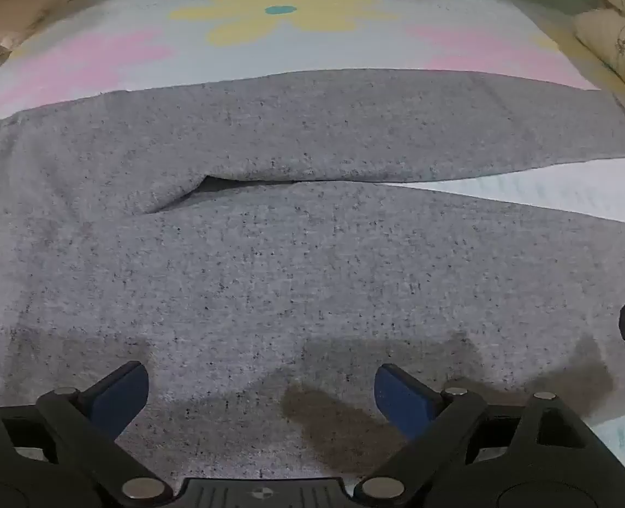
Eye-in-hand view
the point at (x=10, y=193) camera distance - 29.6 cm.
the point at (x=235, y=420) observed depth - 19.5 cm.
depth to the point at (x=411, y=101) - 37.8 cm.
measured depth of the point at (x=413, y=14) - 61.6 cm.
